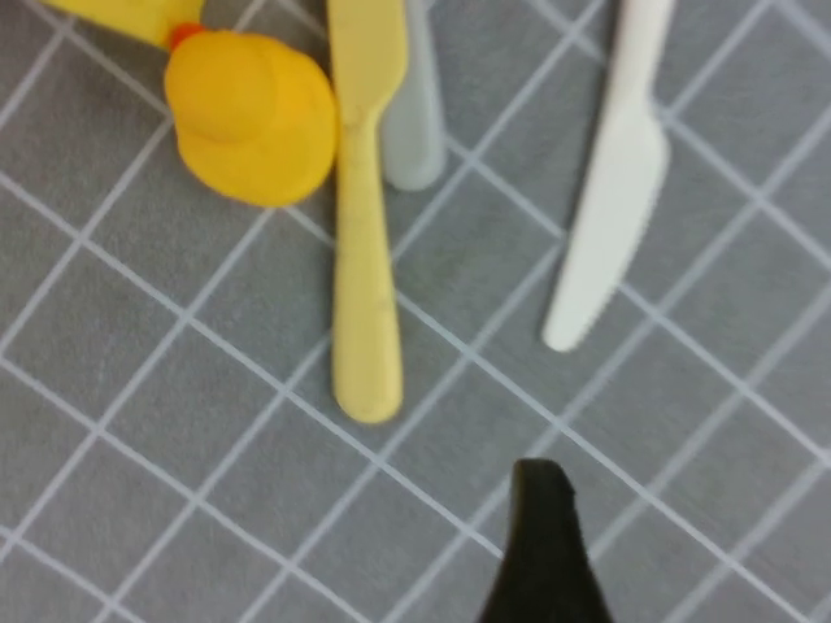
What's the yellow duck's width? (in inches) Leave out the unit. -> 1.9
How far into the scene is the yellow knife, counting from the camera? (in inches) Leave out the unit. -> 9.5
How much is the distance from the yellow knife at (364, 219) to the yellow duck at (255, 117)? (in inches) Leave out the unit. -> 1.8
